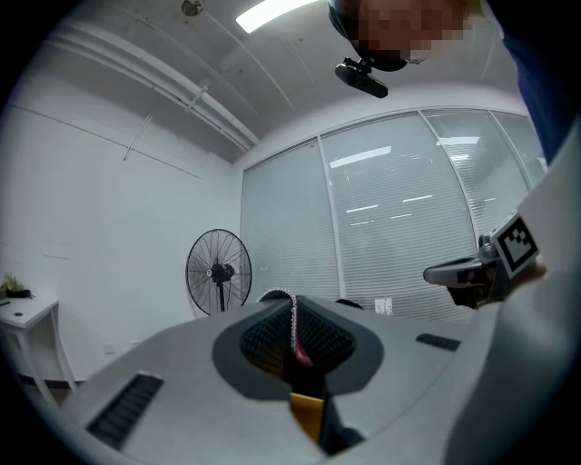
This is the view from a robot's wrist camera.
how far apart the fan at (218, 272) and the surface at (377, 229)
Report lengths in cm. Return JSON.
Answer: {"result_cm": 130.9}
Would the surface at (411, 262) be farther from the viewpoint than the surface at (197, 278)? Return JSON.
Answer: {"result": false}
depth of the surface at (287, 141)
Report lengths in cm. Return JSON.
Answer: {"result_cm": 143.6}
